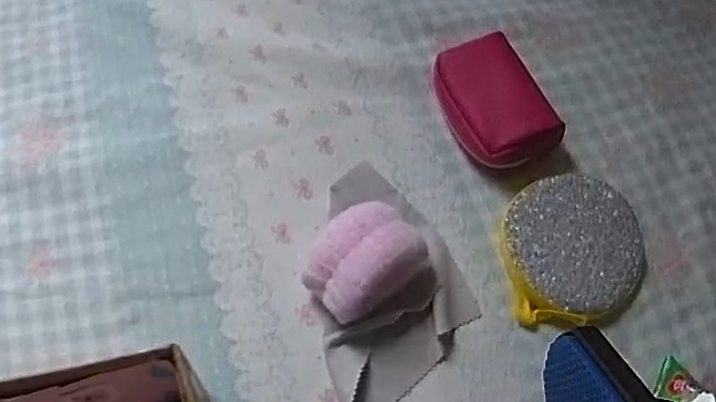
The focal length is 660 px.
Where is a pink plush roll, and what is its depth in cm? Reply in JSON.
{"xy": [368, 251], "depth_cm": 39.2}
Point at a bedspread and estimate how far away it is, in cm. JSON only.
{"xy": [83, 135], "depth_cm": 50.6}
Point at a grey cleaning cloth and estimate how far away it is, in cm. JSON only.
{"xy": [375, 357], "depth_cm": 40.5}
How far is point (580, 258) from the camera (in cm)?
40.9
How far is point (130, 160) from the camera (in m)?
0.49
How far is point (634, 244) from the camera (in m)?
0.41
